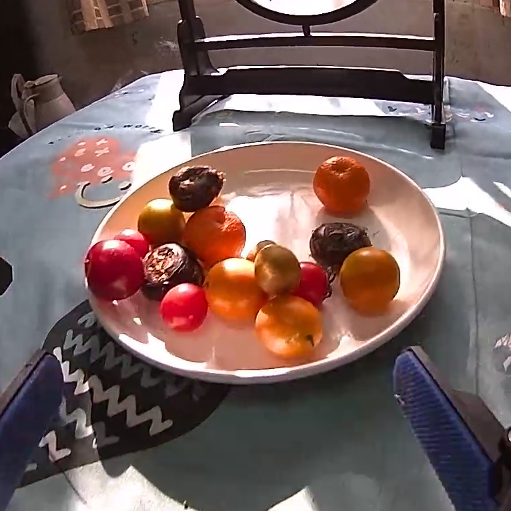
**If the white jug were moved to exactly where the dark wrinkled fruit at pixel (195, 187) is, would it look bigger in the photo?**
yes

**Does the left side of the frame lie nearer to the white jug than the right side does?**
yes

**If the white jug and the small yellow-green fruit at pixel (277, 269) were packed in a box in reverse order from how the photo shows them, which side would the small yellow-green fruit at pixel (277, 269) be on, left or right?**
left

**Suppose the small yellow-green fruit at pixel (277, 269) and the dark wrinkled fruit at pixel (195, 187) swapped positions. From the camera's view, which side of the dark wrinkled fruit at pixel (195, 187) would the small yellow-green fruit at pixel (277, 269) sit on, left or right?**
left

**Would a depth camera at this viewpoint give the white jug a lesser depth reading than the dark wrinkled fruit at pixel (195, 187)?**
no

